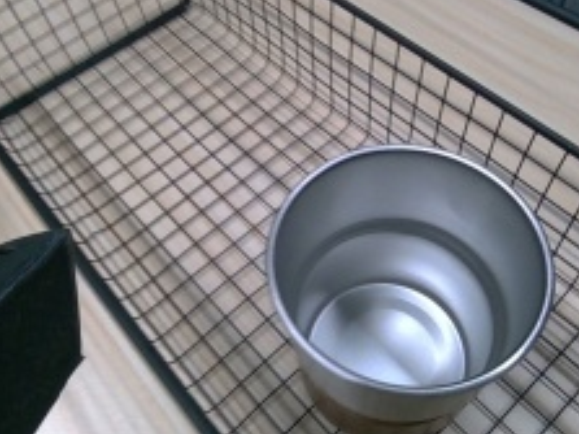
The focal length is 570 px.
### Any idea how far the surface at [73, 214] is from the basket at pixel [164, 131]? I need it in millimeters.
roughly 65 mm

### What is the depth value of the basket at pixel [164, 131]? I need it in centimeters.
Looks like 30.5 cm.

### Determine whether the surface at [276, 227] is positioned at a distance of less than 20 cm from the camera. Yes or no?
Yes

